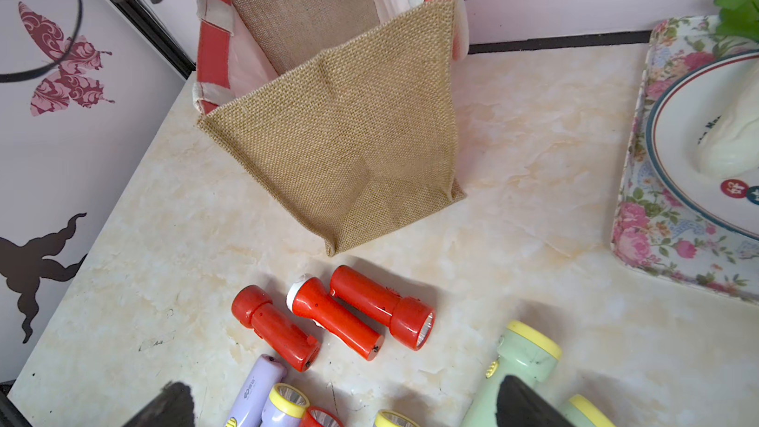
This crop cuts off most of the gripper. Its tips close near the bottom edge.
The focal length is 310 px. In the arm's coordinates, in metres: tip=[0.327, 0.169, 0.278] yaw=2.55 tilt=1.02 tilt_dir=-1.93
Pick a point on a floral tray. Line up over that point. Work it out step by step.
Floral tray: at (663, 241)
Spot straight below the gripper: (441, 407)
Gap right in the picture ≈ 0.226 m
Gap up in the picture ≈ 0.129 m
Picture right, in the arm's axes = (cos(yaw), sin(yaw)) = (cos(2.55), sin(2.55)) = (-0.830, 0.558)
Picture up, in the arm's axes = (-sin(yaw), cos(yaw)) = (-0.558, -0.830)
Move = gap right · picture right + gap up · picture up = 0.226 · (-0.830, 0.558) + 0.129 · (-0.558, -0.830) = (-0.260, 0.019) m
Target = tip + move = (0.327, 0.169) + (-0.260, 0.019) = (0.067, 0.188) m
Length of the move = √((-0.260)² + 0.019²) = 0.261 m
Already lined up (within 0.02 m)? 0.261 ≥ 0.02, so no
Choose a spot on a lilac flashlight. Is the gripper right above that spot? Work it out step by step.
Lilac flashlight: at (288, 402)
Spot straight below the gripper: (441, 407)
Gap right in the picture ≈ -0.153 m
Gap up in the picture ≈ 0.005 m
Picture right, in the arm's axes = (cos(yaw), sin(yaw)) = (cos(2.55), sin(2.55)) = (-0.830, 0.558)
Picture up, in the arm's axes = (-sin(yaw), cos(yaw)) = (-0.558, -0.830)
Move = gap right · picture right + gap up · picture up = -0.153 · (-0.830, 0.558) + 0.005 · (-0.558, -0.830) = (0.124, -0.090) m
Target = tip + move = (0.327, 0.169) + (0.124, -0.090) = (0.451, 0.079) m
Length of the move = √(0.124² + (-0.090)²) = 0.153 m
Lined up (within 0.02 m)? 0.153 ≥ 0.02, so no
